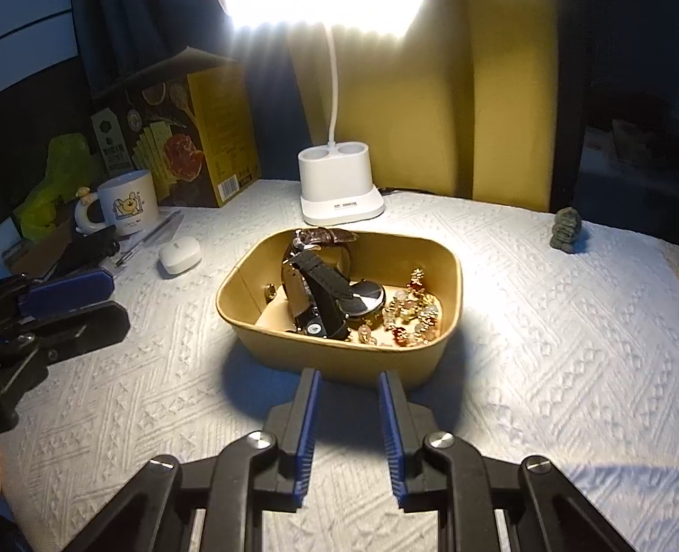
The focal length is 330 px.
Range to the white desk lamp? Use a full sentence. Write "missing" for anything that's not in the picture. The scene depth at the white desk lamp is 0.41 m.
